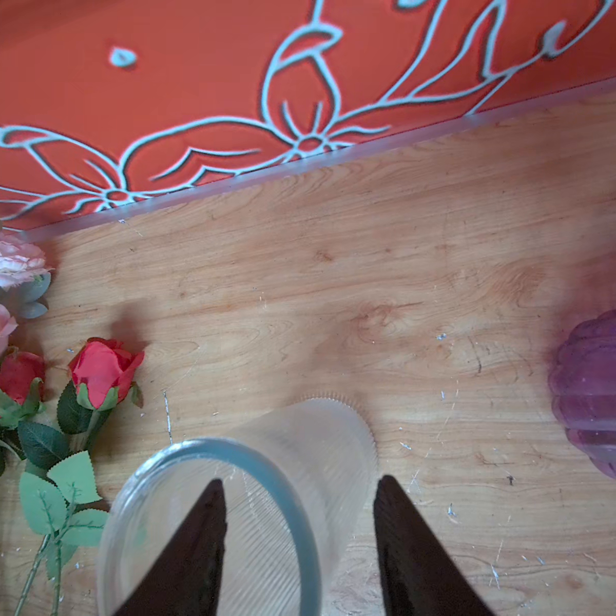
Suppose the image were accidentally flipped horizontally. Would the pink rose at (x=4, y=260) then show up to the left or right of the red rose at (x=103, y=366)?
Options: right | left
right
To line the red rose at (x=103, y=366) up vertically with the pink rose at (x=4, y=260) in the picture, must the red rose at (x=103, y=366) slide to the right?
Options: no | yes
no
